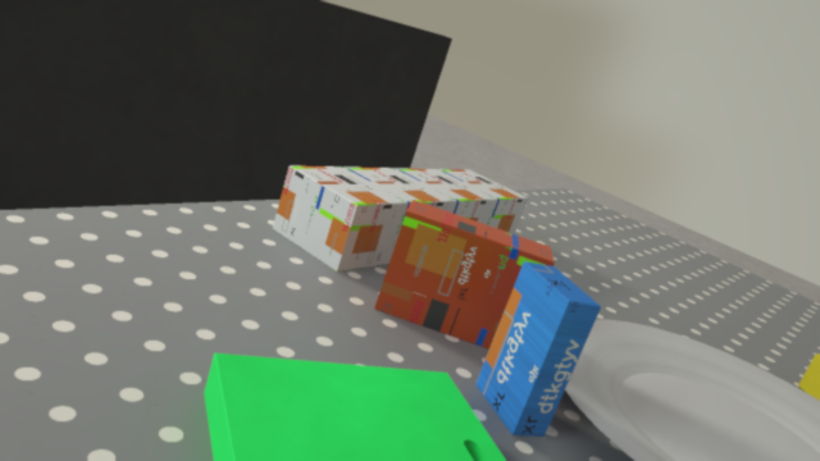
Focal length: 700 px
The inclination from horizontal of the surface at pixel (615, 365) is 18°.
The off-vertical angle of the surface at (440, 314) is 0°.
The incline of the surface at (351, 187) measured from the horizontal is 0°.
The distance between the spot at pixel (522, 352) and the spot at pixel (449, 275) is 9 cm.
